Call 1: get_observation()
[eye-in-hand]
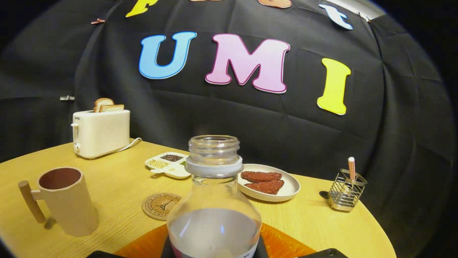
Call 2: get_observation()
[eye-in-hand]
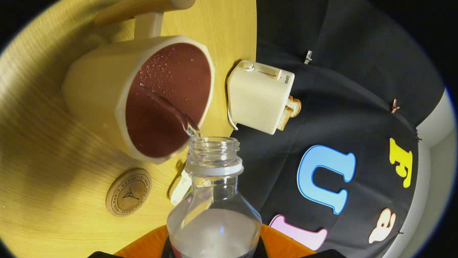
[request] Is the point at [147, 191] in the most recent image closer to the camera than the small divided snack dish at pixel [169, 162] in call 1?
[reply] Yes.
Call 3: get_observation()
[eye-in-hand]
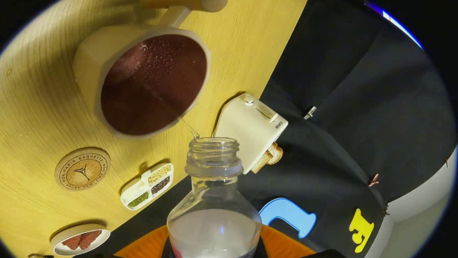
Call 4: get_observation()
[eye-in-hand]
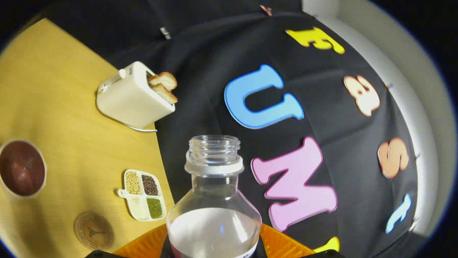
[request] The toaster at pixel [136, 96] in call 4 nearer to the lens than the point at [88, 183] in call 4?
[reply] No.
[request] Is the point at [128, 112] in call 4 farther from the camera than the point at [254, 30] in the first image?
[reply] No.
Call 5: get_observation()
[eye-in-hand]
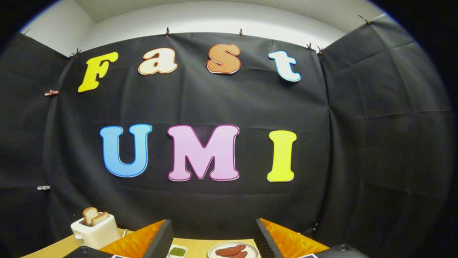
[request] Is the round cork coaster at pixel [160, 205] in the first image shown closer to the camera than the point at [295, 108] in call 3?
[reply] Yes.
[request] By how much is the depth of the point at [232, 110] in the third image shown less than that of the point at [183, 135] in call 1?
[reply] 11.8in.
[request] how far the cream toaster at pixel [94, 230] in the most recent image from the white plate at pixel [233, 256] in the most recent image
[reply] Approximately 21.2in.
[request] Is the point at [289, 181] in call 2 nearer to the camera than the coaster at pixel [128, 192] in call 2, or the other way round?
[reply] The coaster at pixel [128, 192] in call 2.
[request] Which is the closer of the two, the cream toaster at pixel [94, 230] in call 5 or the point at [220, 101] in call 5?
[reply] The cream toaster at pixel [94, 230] in call 5.
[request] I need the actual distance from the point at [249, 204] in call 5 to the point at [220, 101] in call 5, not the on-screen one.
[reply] Approximately 23.8in.
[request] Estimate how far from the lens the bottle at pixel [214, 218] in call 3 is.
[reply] Approximately 3.1in.
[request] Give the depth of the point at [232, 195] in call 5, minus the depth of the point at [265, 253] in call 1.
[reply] 26.3in.
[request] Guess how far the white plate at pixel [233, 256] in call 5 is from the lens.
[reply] Approximately 17.8in.
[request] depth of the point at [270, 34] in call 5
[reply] Approximately 39.6in.
